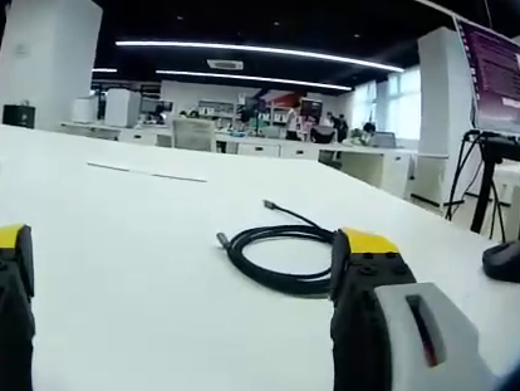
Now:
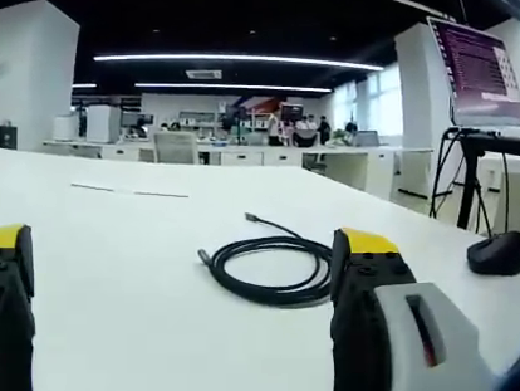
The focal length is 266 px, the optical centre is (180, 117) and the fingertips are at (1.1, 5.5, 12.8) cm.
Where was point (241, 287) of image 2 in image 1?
[260, 273]
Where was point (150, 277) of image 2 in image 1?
[164, 258]
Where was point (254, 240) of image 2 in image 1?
[273, 227]
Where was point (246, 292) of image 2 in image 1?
[265, 278]
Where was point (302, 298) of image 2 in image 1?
[321, 288]
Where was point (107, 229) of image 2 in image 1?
[122, 208]
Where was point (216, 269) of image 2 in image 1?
[234, 254]
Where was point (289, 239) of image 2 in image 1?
[308, 229]
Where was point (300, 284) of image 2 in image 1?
[320, 274]
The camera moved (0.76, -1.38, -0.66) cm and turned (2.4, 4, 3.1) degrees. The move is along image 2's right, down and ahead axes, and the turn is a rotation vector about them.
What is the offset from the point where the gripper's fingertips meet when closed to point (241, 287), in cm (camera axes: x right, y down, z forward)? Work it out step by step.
In image 1: (260, 273)
Lens distortion: too large to triangulate
Depth ≈ 19.2 cm
Right of the camera ≈ 5.3 cm
Down from the camera ≈ 14.7 cm
From the fingertips = (right, down, depth) - fingertips = (5.3, 14.7, 19.2) - (1.1, 5.5, 12.8) = (4.2, 9.2, 6.4) cm
Between the fingers? no
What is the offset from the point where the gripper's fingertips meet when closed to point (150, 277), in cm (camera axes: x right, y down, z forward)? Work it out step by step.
In image 1: (164, 258)
Lens distortion: too large to triangulate
Depth ≈ 22.4 cm
Right of the camera ≈ -3.0 cm
Down from the camera ≈ 15.5 cm
From the fingertips = (right, down, depth) - fingertips = (-3.0, 15.5, 22.4) - (1.1, 5.5, 12.8) = (-4.1, 10.0, 9.6) cm
Between the fingers? no
